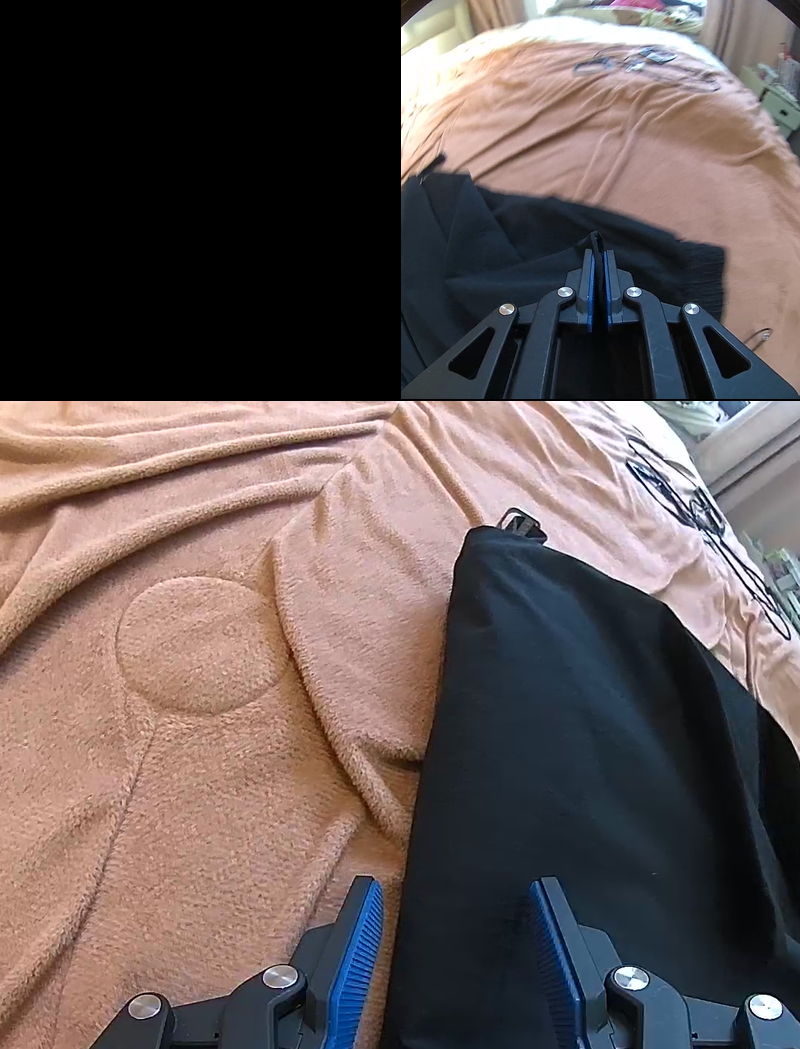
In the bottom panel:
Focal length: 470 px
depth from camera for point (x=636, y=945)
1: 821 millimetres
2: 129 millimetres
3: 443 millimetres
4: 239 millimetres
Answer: 2: 129 millimetres
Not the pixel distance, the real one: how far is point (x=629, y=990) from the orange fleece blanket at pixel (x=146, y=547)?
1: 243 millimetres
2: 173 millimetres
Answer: 2: 173 millimetres
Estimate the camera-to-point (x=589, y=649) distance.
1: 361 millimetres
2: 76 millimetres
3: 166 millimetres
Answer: 3: 166 millimetres
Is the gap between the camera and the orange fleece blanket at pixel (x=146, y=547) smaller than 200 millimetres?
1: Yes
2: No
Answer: 1: Yes
